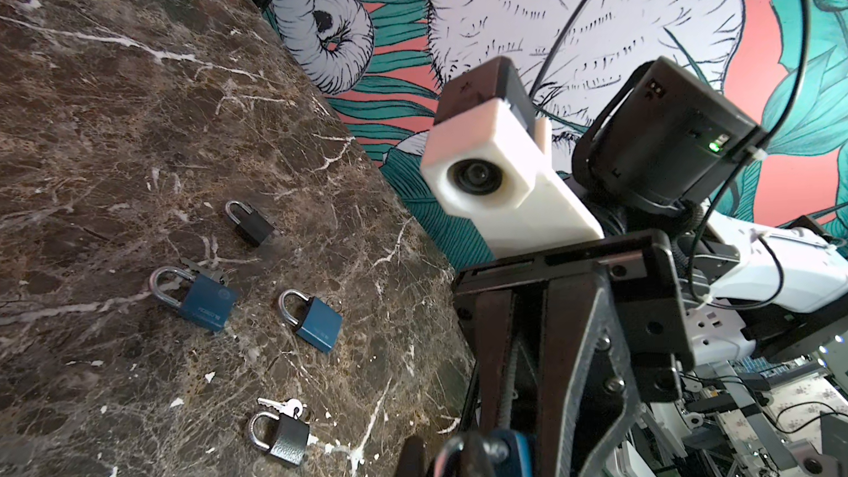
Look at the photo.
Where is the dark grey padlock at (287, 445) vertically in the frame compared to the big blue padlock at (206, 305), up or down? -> down
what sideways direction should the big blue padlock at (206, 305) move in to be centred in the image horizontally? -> right
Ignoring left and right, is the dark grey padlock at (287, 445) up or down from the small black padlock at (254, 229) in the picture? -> down
